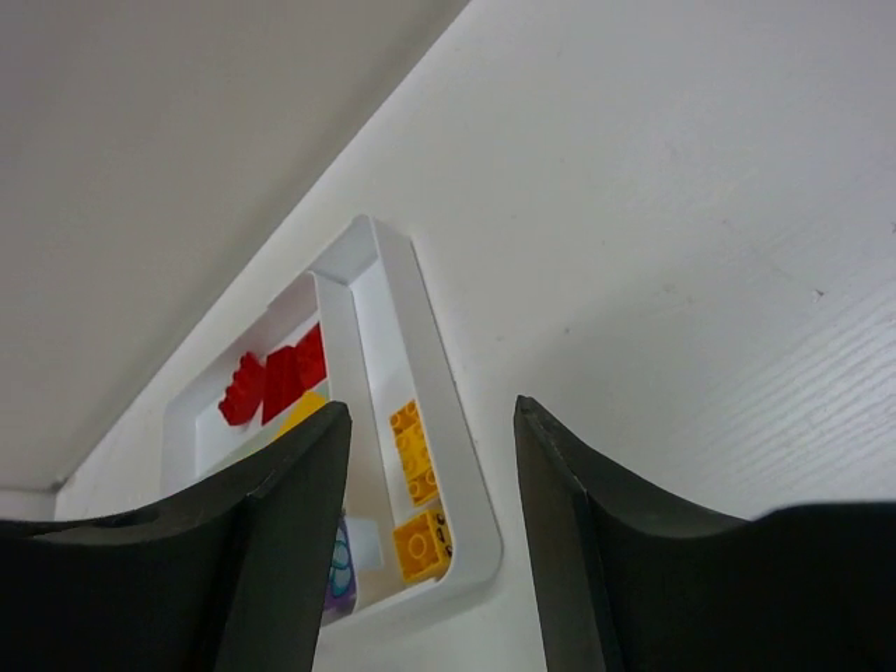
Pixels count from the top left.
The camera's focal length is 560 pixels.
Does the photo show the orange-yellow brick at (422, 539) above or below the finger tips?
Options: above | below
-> below
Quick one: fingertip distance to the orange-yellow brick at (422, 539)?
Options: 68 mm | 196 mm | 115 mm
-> 196 mm
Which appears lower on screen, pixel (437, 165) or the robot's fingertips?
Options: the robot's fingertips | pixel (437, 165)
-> the robot's fingertips
